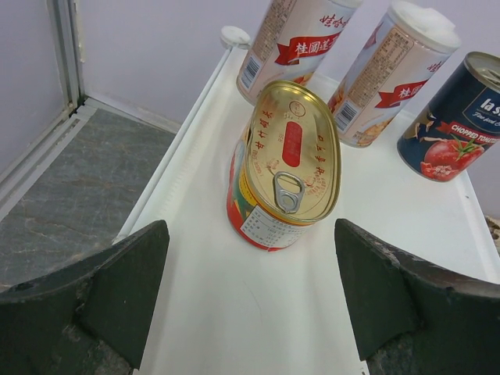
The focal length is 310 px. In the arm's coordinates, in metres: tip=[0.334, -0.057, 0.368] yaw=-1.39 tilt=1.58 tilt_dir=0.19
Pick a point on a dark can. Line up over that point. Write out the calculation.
Dark can: at (457, 126)
Spot straight below the gripper: (221, 270)
Gap right in the picture ≈ 0.195 m
Gap up in the picture ≈ 0.140 m
Picture right, in the arm's axes = (cos(yaw), sin(yaw)) = (cos(-1.39), sin(-1.39)) = (0.180, -0.984)
Picture up, in the arm's axes = (-sin(yaw), cos(yaw)) = (0.984, 0.180)
Move = gap right * picture right + gap up * picture up = 0.195 * (0.180, -0.984) + 0.140 * (0.984, 0.180) = (0.173, -0.167) m
Target = tip + move = (0.334, -0.057) + (0.173, -0.167) = (0.507, -0.224) m
Distance to move = sqrt(0.173^2 + (-0.167)^2) = 0.240 m
Lined up already (within 0.02 m)? 0.240 >= 0.02, so no
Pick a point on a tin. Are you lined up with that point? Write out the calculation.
Tin: at (285, 163)
Spot straight below the gripper: (221, 270)
Gap right in the picture ≈ 0.030 m
Gap up in the picture ≈ 0.065 m
Picture right, in the arm's axes = (cos(yaw), sin(yaw)) = (cos(-1.39), sin(-1.39)) = (0.180, -0.984)
Picture up, in the arm's axes = (-sin(yaw), cos(yaw)) = (0.984, 0.180)
Move = gap right * picture right + gap up * picture up = 0.030 * (0.180, -0.984) + 0.065 * (0.984, 0.180) = (0.069, -0.018) m
Target = tip + move = (0.334, -0.057) + (0.069, -0.018) = (0.403, -0.075) m
Distance to move = sqrt(0.069^2 + (-0.018)^2) = 0.071 m
Lined up (within 0.02 m)? 0.071 >= 0.02, so no
